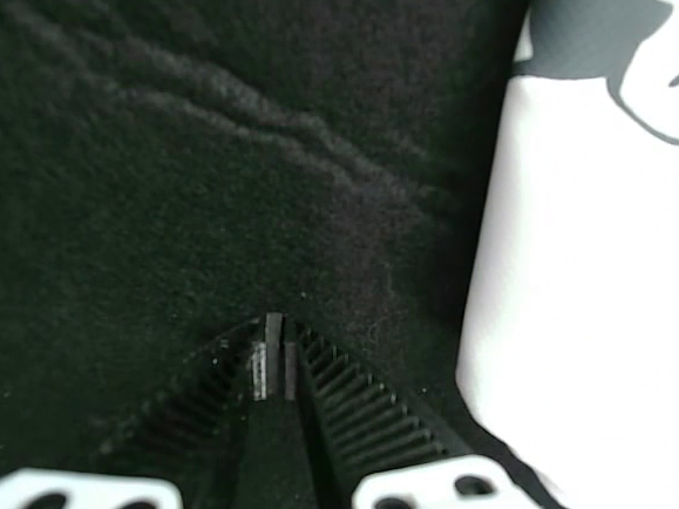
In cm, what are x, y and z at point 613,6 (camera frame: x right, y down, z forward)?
(5.6, -5.1, 11.1)

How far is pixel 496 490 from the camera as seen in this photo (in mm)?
76

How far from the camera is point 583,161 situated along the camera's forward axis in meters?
0.13

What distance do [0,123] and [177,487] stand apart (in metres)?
0.09

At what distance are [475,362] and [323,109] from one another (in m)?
0.08

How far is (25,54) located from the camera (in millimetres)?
112

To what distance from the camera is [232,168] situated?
0.13 meters

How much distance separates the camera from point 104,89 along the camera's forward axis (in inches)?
4.58

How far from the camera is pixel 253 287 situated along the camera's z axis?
13.9 cm

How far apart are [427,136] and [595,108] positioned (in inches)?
1.47

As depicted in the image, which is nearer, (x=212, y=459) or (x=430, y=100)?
(x=212, y=459)

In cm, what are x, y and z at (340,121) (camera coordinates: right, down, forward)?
(0.0, -3.1, 12.5)

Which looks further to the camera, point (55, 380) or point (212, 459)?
point (55, 380)

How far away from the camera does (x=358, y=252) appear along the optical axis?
0.459 ft

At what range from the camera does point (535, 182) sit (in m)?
0.13

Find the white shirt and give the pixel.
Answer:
(591, 294)
